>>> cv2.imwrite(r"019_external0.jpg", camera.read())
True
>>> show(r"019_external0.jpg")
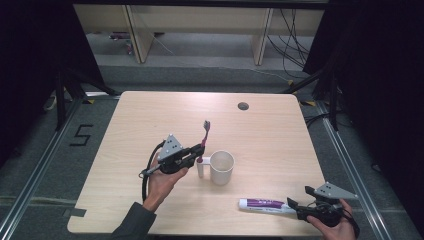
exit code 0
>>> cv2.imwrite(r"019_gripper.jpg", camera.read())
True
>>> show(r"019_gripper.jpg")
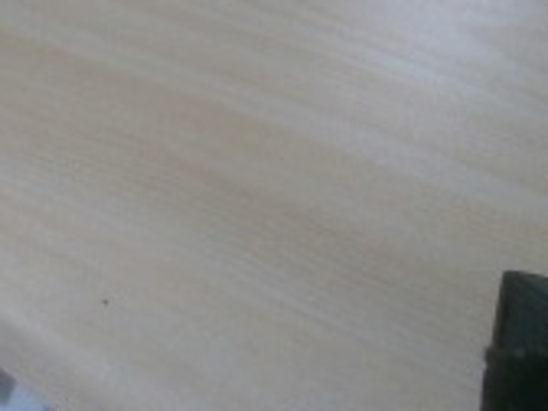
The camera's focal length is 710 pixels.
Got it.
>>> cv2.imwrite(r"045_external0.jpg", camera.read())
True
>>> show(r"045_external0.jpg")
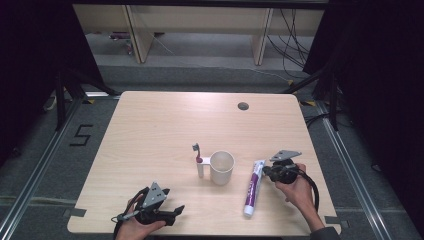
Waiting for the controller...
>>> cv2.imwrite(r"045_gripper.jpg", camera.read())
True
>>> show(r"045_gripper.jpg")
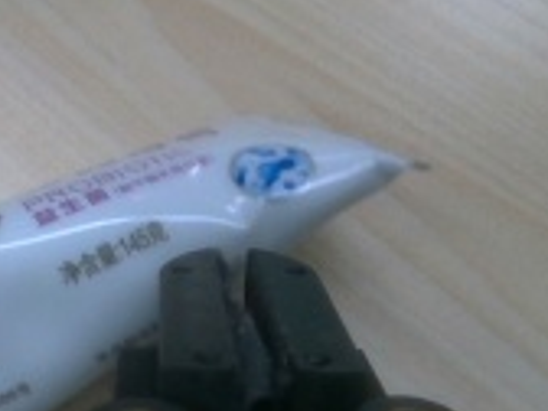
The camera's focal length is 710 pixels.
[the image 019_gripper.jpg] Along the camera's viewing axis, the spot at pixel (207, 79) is 21.1cm out.
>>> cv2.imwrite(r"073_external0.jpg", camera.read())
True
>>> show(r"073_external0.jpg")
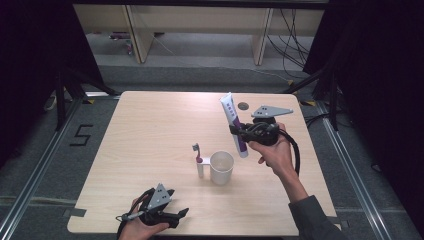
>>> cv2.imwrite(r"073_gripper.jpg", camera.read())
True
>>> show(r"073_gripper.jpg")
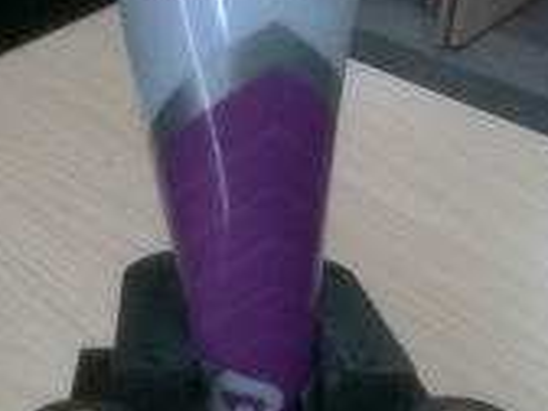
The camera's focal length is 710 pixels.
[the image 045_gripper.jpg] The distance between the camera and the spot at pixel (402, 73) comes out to 16.3cm.
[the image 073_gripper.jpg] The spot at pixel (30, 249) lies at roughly 39.5cm from the camera.
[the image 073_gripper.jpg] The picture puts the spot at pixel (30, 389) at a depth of 32.1cm.
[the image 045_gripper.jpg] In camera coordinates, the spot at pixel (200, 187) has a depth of 9.8cm.
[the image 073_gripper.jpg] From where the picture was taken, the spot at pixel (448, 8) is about 184.1cm away.
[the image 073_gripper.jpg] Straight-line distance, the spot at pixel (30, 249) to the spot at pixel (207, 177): 34.2cm.
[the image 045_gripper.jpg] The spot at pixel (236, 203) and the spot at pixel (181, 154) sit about 1.2cm from each other.
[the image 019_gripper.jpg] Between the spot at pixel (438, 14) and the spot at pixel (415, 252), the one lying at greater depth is the spot at pixel (438, 14).
